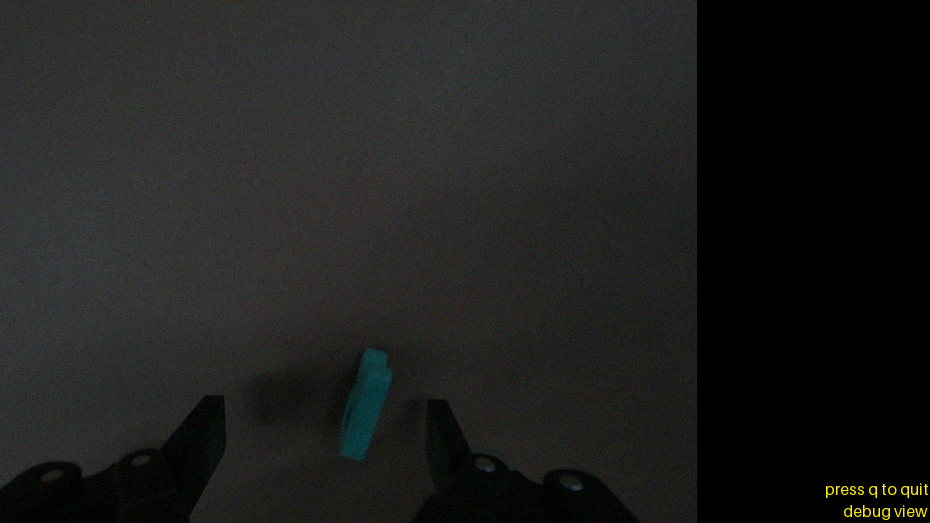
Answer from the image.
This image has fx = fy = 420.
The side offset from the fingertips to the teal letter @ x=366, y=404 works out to 1.5 cm to the right.
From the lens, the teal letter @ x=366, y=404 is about 13.6 cm away.
